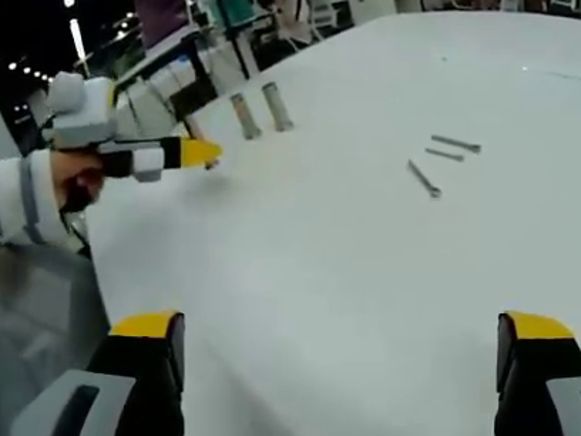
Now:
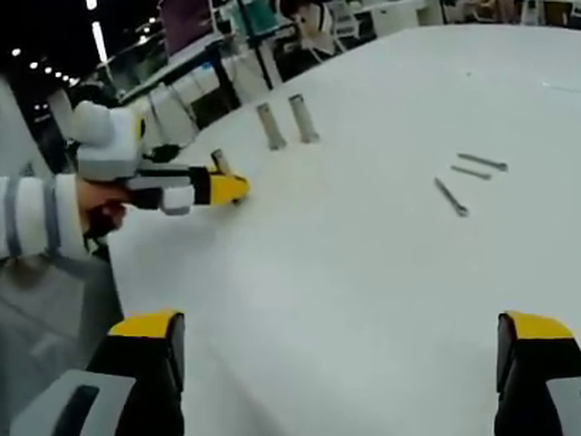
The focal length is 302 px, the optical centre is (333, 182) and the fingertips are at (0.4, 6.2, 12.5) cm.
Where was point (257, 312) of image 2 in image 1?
[239, 299]
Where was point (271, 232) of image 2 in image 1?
[249, 219]
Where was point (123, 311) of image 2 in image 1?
[105, 306]
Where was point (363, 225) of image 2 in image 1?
[338, 209]
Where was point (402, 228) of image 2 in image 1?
[376, 211]
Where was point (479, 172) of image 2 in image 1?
[453, 154]
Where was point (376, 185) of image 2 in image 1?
[350, 170]
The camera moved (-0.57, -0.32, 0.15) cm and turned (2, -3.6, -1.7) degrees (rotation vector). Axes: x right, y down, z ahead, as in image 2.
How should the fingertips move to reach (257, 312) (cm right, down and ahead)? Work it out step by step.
Same point in image 1: (239, 299)
Lens distortion: too large to triangulate
Estimated depth ≈ 19.7 cm
Right of the camera ≈ -5.4 cm
Down from the camera ≈ 9.3 cm
From the fingertips = (right, down, depth) − fingertips = (-5.4, 9.3, 19.7) − (0.4, 6.2, 12.5) = (-5.8, 3.1, 7.2) cm
Would the fingertips close on that exact spot? no
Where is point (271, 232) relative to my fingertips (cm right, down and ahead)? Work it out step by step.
Same point in image 1: (249, 219)
Lens distortion: small
Without the rotation = (249, 219) rotated by (-2, 3.6, 1.7) degrees = (268, 227)
Shift in y = 227 − 232 = -5 px, too small to triangulate
Estimated depth ≈ 27.0 cm
Right of the camera ≈ -5.7 cm
Down from the camera ≈ 4.6 cm
From the fingertips = (right, down, depth) − fingertips = (-5.7, 4.6, 27.0) − (0.4, 6.2, 12.5) = (-6.1, -1.6, 14.5) cm
Would the fingertips close on that exact spot? no
